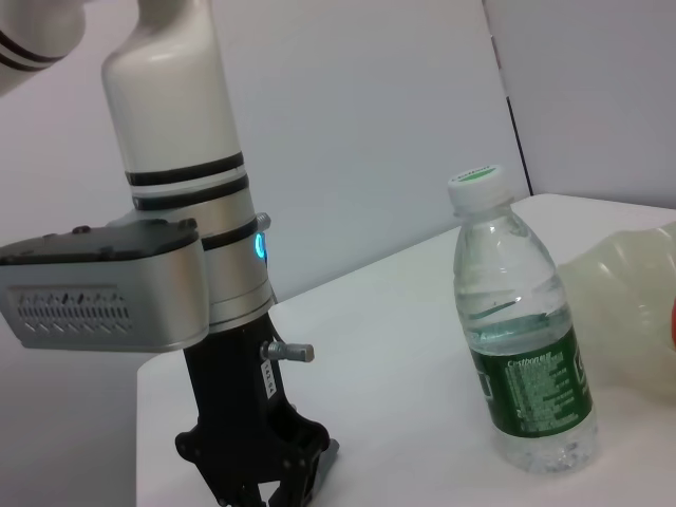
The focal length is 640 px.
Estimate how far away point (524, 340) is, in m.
0.339
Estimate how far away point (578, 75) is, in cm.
75.3
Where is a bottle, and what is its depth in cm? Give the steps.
Location: (510, 296)
Opposite edges: (473, 170), (559, 471)
Apparent size = √((559 − 473)² + (471 − 170)²) = 313 px
Real size ≈ 17.8 cm
Depth = focal length × real size ÷ apparent size = 640 × 17.8 ÷ 313 = 36.4 cm
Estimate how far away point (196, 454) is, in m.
0.371
